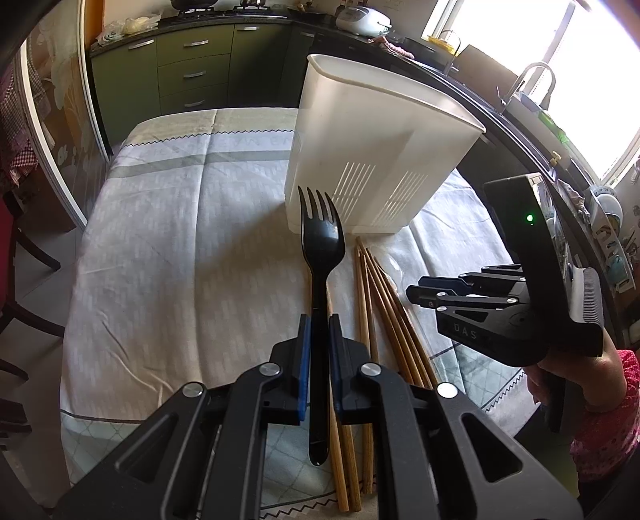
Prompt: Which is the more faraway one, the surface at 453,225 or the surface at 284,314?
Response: the surface at 453,225

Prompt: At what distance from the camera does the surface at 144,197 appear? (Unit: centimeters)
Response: 22.0 cm

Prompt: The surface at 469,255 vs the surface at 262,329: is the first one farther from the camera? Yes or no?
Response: yes

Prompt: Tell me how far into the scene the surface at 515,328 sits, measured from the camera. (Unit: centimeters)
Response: 10.3 cm

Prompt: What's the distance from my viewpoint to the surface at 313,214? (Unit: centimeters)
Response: 14.8 cm

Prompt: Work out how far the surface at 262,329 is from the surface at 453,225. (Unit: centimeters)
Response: 29.2 cm

